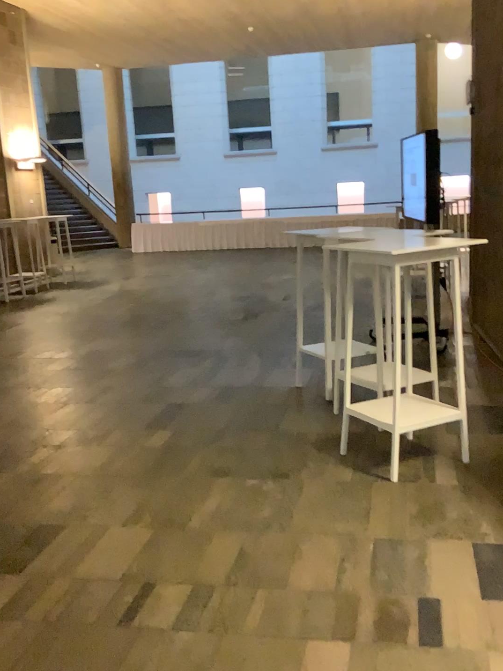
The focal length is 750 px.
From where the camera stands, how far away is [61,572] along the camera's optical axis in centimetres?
303

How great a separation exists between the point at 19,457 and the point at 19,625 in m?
1.81

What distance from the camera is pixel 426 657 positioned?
2363 millimetres

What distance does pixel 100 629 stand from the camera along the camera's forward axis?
2627 millimetres

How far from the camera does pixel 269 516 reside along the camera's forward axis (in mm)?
3457

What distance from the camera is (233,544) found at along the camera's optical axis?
3201 millimetres

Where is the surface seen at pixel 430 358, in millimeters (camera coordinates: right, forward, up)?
(1092, 4536, -144)

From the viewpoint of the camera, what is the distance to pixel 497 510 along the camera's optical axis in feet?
11.1

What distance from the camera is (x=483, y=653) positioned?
2.36 m

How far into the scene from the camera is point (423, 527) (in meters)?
3.27

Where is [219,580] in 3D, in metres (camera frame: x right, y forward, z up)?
(-0.12, 2.92, -0.96)

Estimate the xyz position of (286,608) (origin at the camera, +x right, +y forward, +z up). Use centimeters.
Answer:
(13, 270, -99)

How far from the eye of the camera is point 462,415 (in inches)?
155

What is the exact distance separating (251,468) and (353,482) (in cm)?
58
